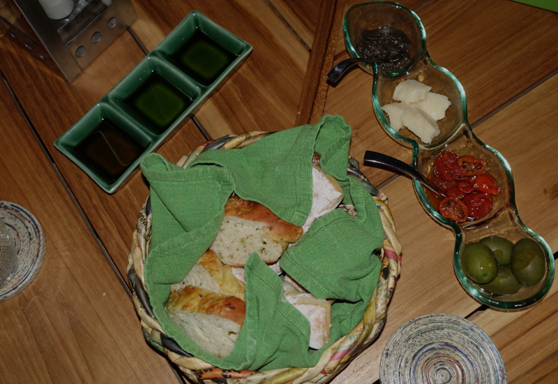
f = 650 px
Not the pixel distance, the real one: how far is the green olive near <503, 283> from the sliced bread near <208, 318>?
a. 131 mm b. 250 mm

b. 250 mm

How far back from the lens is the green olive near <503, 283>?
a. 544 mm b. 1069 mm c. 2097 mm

a. 544 mm

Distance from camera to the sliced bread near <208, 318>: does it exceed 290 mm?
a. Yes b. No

a. Yes

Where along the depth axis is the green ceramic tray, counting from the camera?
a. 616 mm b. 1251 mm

a. 616 mm

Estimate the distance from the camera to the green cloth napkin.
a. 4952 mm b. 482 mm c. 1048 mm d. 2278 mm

b. 482 mm

